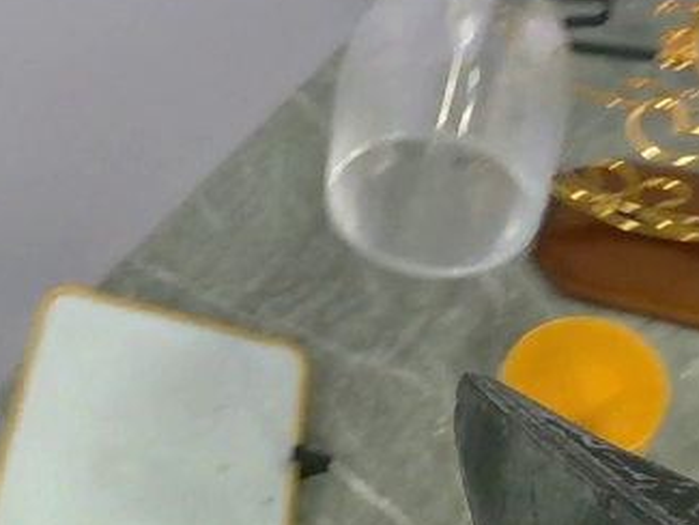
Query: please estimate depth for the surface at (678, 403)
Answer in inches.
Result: About 24.7 inches.
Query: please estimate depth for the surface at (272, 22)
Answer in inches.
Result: About 31.5 inches.
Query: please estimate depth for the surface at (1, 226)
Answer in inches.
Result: About 26.3 inches.
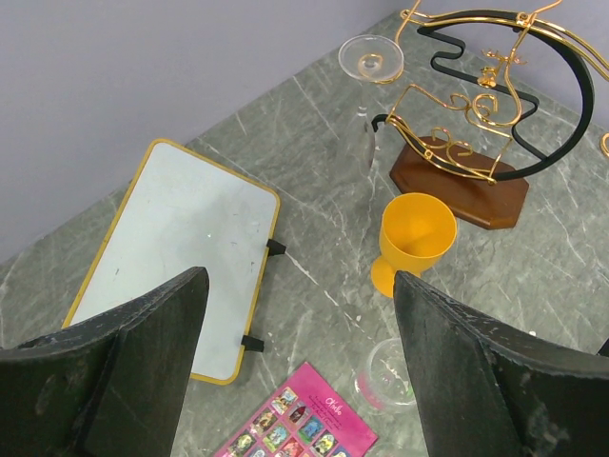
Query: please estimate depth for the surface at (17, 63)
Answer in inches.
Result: About 17.3 inches.
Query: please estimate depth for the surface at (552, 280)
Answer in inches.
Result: About 21.8 inches.
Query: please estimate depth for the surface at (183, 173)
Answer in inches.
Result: About 21.0 inches.
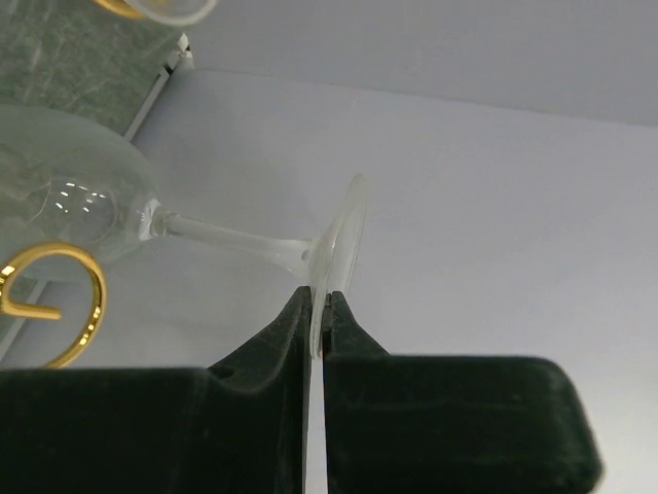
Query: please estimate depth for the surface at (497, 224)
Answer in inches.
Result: About 15.1 inches.
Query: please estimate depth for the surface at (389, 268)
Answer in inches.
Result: About 15.3 inches.
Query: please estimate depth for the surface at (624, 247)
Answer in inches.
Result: About 14.0 inches.
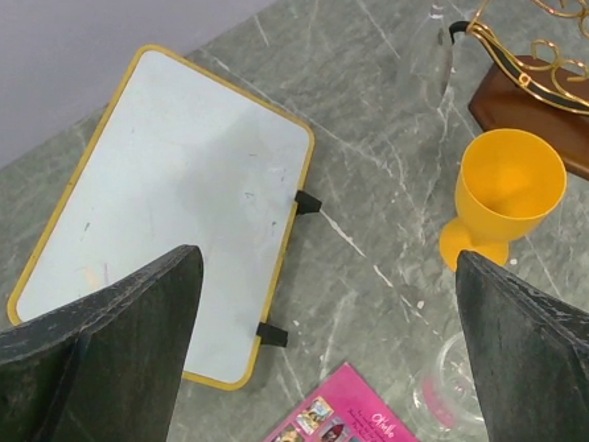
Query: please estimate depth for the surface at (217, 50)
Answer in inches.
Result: About 27.5 inches.
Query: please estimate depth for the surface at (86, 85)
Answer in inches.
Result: About 25.2 inches.
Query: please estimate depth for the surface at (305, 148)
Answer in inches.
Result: About 23.2 inches.
